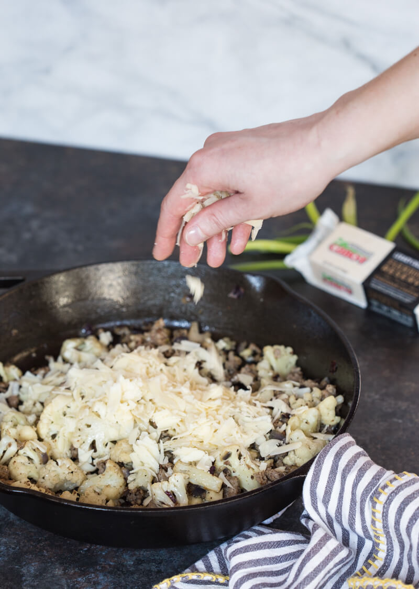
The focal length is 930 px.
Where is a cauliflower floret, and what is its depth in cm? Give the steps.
Location: (56, 425)
Edges: (56, 457), (57, 395)
Apparent size = √((57 − 56)² + (457 − 395)²) = 62 px
Actual size ≈ 4.8 cm
Depth = focal length × actual size / apparent size = 930 × 4.8 / 62 = 72.0 cm
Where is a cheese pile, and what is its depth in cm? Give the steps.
Location: (150, 409)
Edges: (43, 409), (268, 409)
Apparent size = 268 − 43 = 225 px
Actual size ≈ 17.0 cm
Depth = focal length × actual size / apparent size = 930 × 17.0 / 225 = 70.3 cm
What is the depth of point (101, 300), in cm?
84.8
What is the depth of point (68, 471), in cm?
67.2
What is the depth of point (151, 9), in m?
1.047
